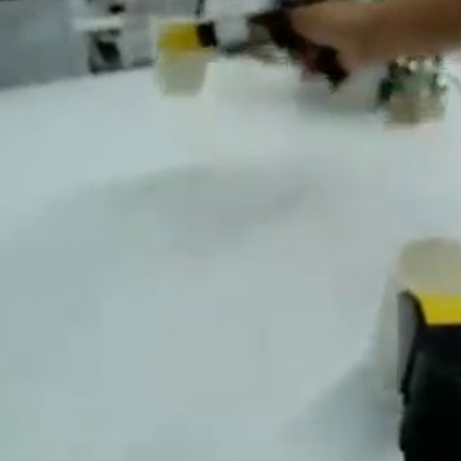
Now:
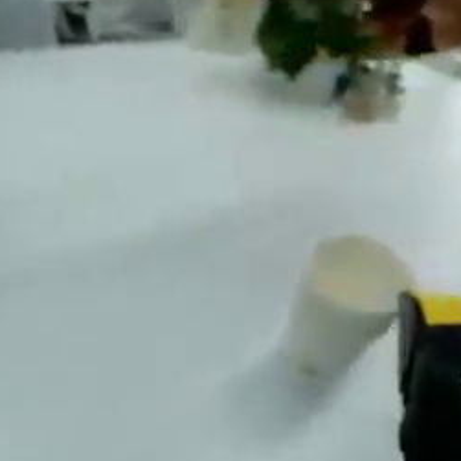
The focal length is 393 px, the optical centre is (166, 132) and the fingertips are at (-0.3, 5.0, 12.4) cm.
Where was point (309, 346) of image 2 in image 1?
[393, 358]
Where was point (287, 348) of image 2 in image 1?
[367, 363]
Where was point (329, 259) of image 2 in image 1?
[411, 265]
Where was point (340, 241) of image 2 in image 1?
[421, 245]
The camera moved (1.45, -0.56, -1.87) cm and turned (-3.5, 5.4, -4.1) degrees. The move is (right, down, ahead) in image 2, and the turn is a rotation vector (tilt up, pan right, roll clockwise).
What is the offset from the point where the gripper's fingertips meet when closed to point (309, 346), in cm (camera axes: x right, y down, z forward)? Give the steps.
In image 1: (393, 358)
Lens distortion: too large to triangulate
Estimated depth: about 21.2 cm
Right of the camera: about 9.1 cm
Down from the camera: about 13.7 cm
From the fingertips = (right, down, depth) - fingertips = (9.1, 13.7, 21.2) - (-0.3, 5.0, 12.4) = (9.4, 8.7, 8.8) cm
Between the fingers? no
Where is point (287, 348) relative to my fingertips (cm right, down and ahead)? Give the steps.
In image 1: (367, 363)
Lens distortion: too large to triangulate
Estimated depth: about 24.5 cm
Right of the camera: about 8.8 cm
Down from the camera: about 15.7 cm
From the fingertips = (right, down, depth) - fingertips = (8.8, 15.7, 24.5) - (-0.3, 5.0, 12.4) = (9.1, 10.7, 12.1) cm
Between the fingers? no
